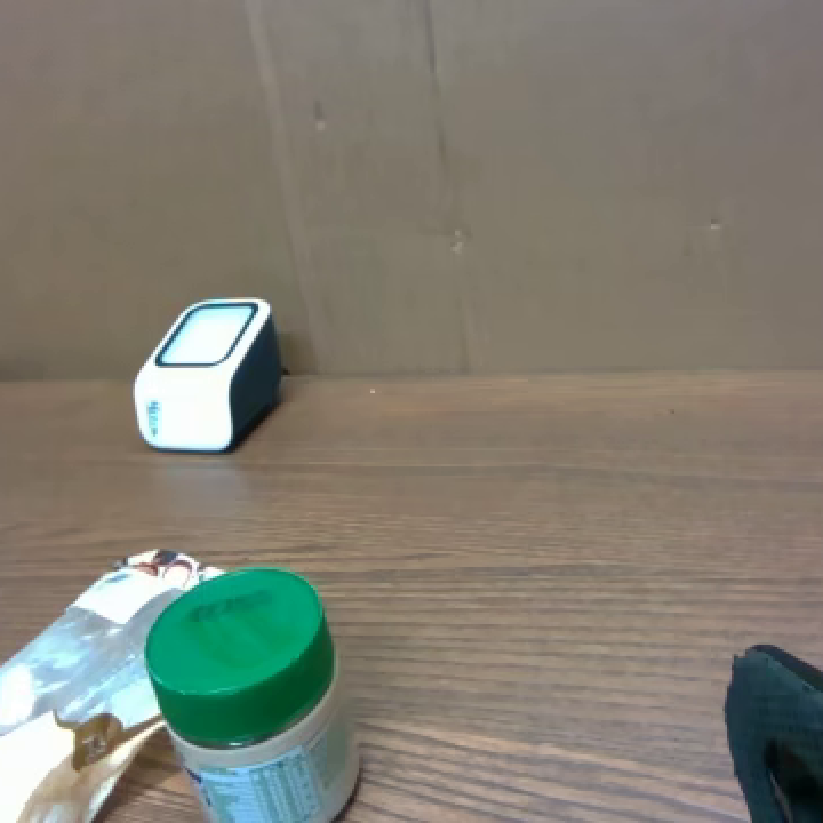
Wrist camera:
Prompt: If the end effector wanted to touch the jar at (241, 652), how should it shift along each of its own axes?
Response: 47 mm to the left, 111 mm down and 125 mm forward

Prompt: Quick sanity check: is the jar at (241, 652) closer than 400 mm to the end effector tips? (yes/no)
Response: yes

